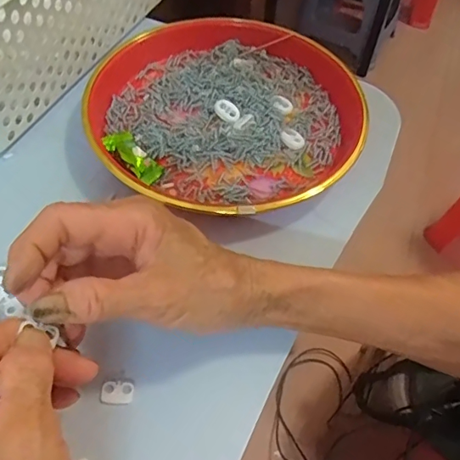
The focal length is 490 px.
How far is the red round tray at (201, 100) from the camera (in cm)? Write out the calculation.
Opposite edges: (82, 115), (367, 115)
True span ≈ 23.7 cm
Span in the image = 367 − 82 = 285 px
Distance from the camera = focal length × true span ÷ span in the image = 490 × 23.7 ÷ 285 = 40.7 cm
